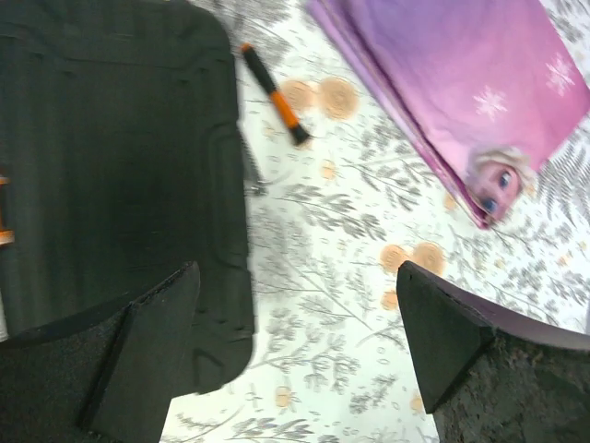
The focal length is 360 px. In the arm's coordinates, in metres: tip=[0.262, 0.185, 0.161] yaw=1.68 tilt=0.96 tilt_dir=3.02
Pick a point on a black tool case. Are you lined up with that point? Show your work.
Black tool case: pixel (122, 165)
Spot straight below the gripper: (238, 257)
Offset right in the image ≈ -0.078 m
Offset up in the image ≈ 0.056 m
Image right, in the arm's axes = (cos(yaw), sin(yaw)) = (cos(1.68), sin(1.68)) = (-0.109, 0.994)
Image up, in the arm's axes = (-sin(yaw), cos(yaw)) = (-0.994, -0.109)
Move = offset right × image right + offset up × image up = -0.078 × (-0.109, 0.994) + 0.056 × (-0.994, -0.109) = (-0.047, -0.084) m
Target = tip + move = (0.262, 0.185) + (-0.047, -0.084) = (0.215, 0.101) m
Distance to move = √((-0.047)² + (-0.084)²) = 0.096 m
Lined up (within 0.02 m)? 0.096 ≥ 0.02, so no
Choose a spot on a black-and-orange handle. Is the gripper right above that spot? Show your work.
Black-and-orange handle: pixel (254, 64)
Spot straight below the gripper: (238, 257)
Offset right in the image ≈ 0.010 m
Offset up in the image ≈ 0.162 m
Image right, in the arm's axes = (cos(yaw), sin(yaw)) = (cos(1.68), sin(1.68)) = (-0.109, 0.994)
Image up, in the arm's axes = (-sin(yaw), cos(yaw)) = (-0.994, -0.109)
Move = offset right × image right + offset up × image up = 0.010 × (-0.109, 0.994) + 0.162 × (-0.994, -0.109) = (-0.162, -0.008) m
Target = tip + move = (0.262, 0.185) + (-0.162, -0.008) = (0.100, 0.177) m
Distance to move = √((-0.162)² + (-0.008)²) = 0.162 m
Lined up (within 0.02 m)? 0.162 ≥ 0.02, so no
